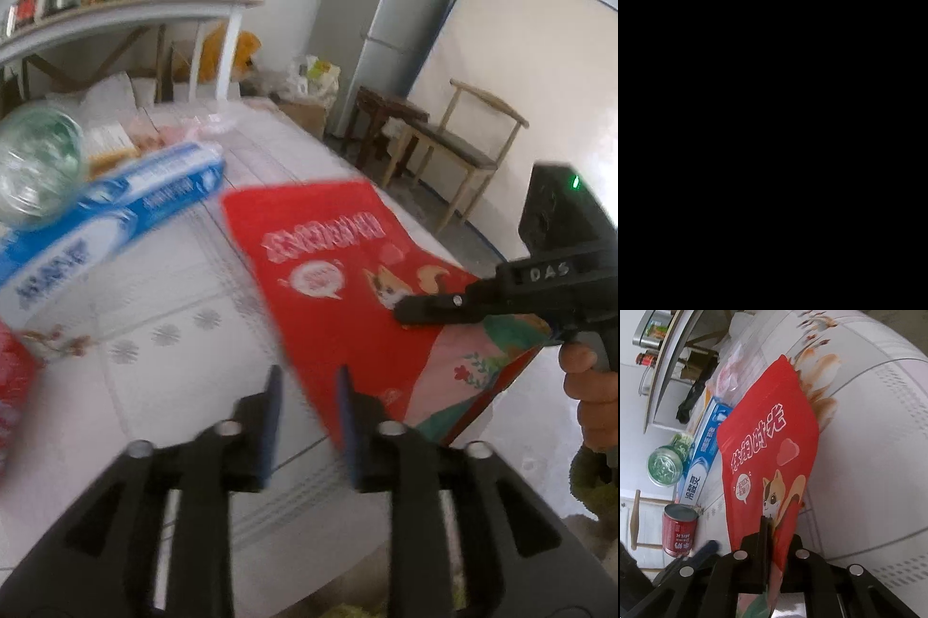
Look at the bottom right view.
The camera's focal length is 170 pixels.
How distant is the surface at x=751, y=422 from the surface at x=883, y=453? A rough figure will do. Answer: Somewhere around 5 inches.
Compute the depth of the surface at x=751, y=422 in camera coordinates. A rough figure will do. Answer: The camera is 6 inches from the surface at x=751, y=422.
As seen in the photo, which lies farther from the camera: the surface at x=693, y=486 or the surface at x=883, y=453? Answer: I'd go with the surface at x=693, y=486.
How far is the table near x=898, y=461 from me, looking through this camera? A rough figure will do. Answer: The camera is 3 inches from the table near x=898, y=461.
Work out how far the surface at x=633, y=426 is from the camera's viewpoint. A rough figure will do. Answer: Around 51 inches.
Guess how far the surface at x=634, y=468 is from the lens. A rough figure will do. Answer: 49 inches from the camera.
